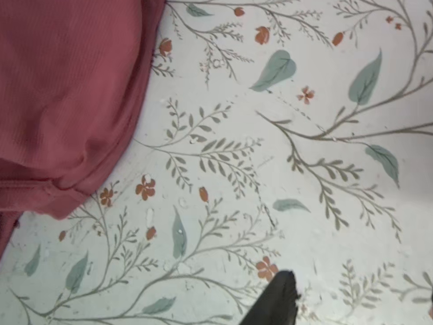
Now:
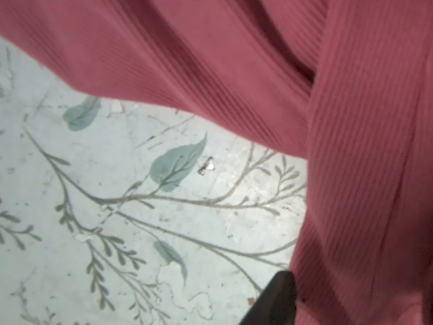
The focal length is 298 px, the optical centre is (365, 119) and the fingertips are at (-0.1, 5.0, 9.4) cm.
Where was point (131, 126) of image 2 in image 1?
[54, 261]
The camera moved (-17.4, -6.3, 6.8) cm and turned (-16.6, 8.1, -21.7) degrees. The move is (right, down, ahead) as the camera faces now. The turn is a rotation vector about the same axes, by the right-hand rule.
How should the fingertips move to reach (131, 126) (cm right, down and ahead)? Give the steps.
In image 1: (54, 261)
Lens distortion: small
Without the rotation = (54, 261) rotated by (16.6, -8.1, 21.7) degrees = (-54, 37)
Disparity in x = -54 - 131 = -185 px
Pixels from centre = -54 - 365 = -419 px
Depth = (focal length * move right - pixels from centre * move ahead) / disparity = (298 * (-17.4) - (-419) * 6.8) / (-185) = (-5185.2 - (-2849.2)) / (-185) = -2336 / (-185) = 12.6 cm
Right of the camera = (x - centre x) * depth / focal length = (131 - 365) * 12.6 / 298 = -9.9 cm
Down from the camera = (y - centre y) * depth / focal length = (126 - 119) * 12.6 / 298 = 0.3 cm
Offset = (right, down, depth) - fingertips = (-9.9, 0.3, 12.6) - (-0.1, 5.0, 9.4) = (-9.8, -4.7, 3.2) cm
Would the fingertips close on that exact spot? no
